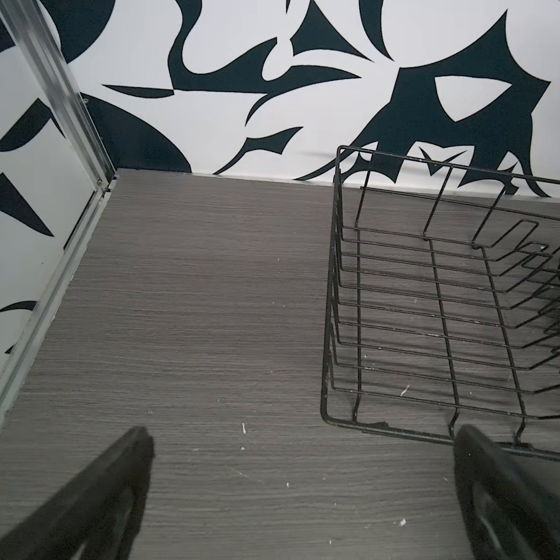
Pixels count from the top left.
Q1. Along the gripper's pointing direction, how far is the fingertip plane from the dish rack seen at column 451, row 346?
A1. approximately 9.9 in

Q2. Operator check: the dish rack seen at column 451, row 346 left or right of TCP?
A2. right

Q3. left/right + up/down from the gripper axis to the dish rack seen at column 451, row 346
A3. right 7.8 in and down 6.9 in

